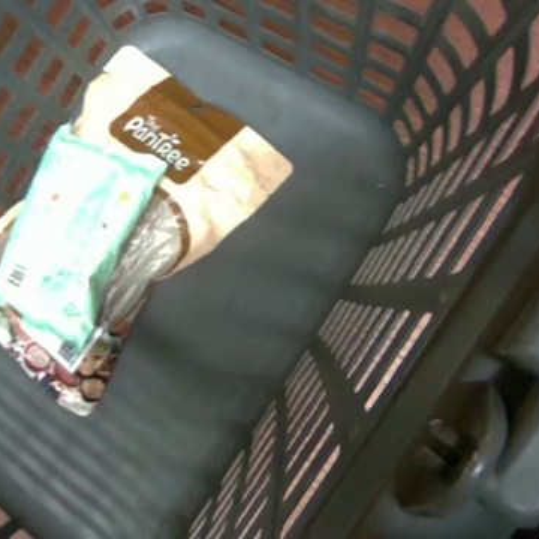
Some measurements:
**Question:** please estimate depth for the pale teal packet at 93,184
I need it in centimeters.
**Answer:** Somewhere near 29.1 cm.

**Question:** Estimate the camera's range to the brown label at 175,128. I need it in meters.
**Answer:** Depth: 0.316 m.

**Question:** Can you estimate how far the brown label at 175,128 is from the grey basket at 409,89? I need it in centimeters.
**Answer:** Best guess: 14.1 cm.

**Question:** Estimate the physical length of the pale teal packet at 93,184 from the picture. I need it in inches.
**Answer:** around 5.1 in

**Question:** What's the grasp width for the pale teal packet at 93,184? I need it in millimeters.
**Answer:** Looks like 68 mm.

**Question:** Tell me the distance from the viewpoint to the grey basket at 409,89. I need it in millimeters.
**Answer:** It's 262 mm away.

